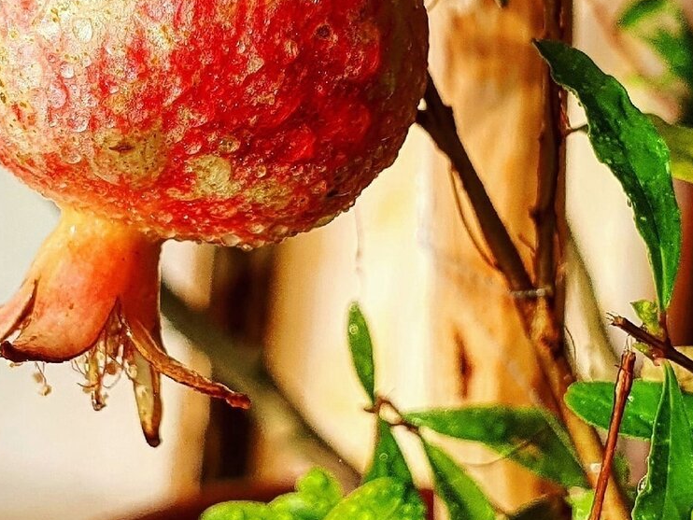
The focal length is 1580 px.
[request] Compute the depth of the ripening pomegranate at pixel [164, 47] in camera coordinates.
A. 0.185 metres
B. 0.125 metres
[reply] A. 0.185 metres
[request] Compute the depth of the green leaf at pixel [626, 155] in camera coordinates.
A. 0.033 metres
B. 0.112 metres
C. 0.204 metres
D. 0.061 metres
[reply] C. 0.204 metres
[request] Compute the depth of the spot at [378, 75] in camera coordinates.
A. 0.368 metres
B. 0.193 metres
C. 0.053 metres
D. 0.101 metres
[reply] B. 0.193 metres
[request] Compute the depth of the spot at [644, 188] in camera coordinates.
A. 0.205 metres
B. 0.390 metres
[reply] A. 0.205 metres
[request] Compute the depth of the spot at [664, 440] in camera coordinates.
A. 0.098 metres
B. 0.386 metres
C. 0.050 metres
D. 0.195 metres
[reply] D. 0.195 metres
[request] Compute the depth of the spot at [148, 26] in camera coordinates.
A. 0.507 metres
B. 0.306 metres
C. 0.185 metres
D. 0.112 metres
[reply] C. 0.185 metres
